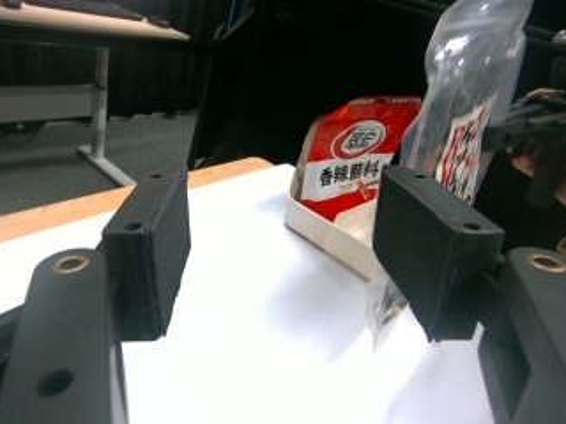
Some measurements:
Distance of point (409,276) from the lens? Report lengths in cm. Along the camera's viewing axis, point (409,276) is 9.9 cm out.
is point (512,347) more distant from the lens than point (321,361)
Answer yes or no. No
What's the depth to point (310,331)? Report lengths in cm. Judging by eye, point (310,331) is 41.3 cm from the camera.
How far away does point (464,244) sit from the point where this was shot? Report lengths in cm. Point (464,244) is at a depth of 8.0 cm.
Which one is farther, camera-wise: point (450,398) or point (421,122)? Of point (450,398) and point (421,122), the one with the larger depth is point (450,398).
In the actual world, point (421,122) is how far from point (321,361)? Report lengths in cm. A string stretched from point (421,122) to point (321,361) would measure 25.0 cm.
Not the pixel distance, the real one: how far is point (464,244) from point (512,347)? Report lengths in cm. The direct distance between point (464,244) and point (512,347) works out to 2.0 cm.
